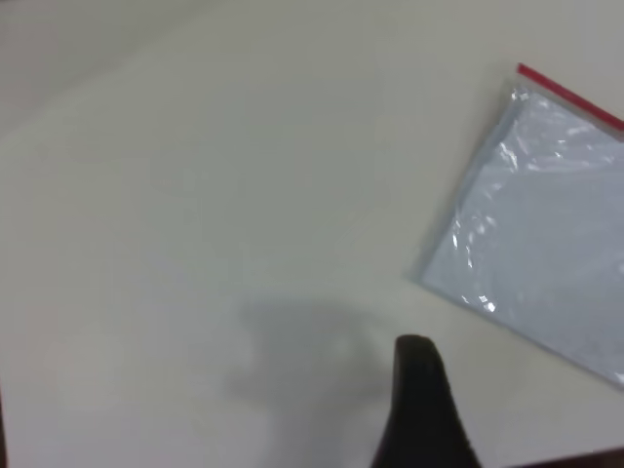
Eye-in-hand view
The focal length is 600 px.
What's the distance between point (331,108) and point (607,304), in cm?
Somewhere around 33.3cm.

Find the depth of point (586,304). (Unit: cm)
It's 58.1cm away.

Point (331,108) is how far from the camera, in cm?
Somewhere near 61.8cm.

